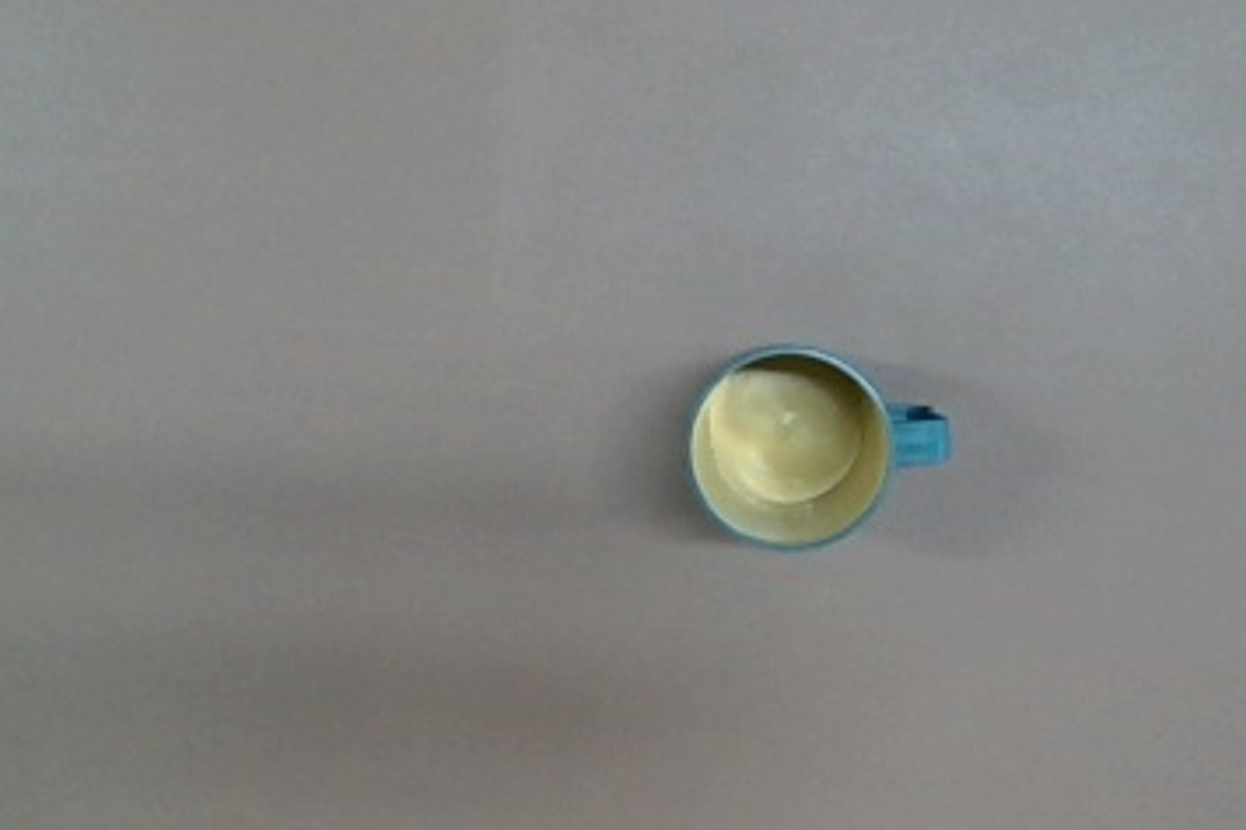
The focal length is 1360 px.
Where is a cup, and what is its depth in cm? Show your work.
Location: (803, 446)
Endpoints: (701, 397), (878, 496)
Apparent size = √((878 - 701)² + (496 - 397)²) = 203 px
Actual size ≈ 9.4 cm
Distance = focal length × actual size / apparent size = 1360 × 9.4 / 203 = 63.0 cm
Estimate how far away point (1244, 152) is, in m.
0.598
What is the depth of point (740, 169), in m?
0.607
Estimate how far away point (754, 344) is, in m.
0.622
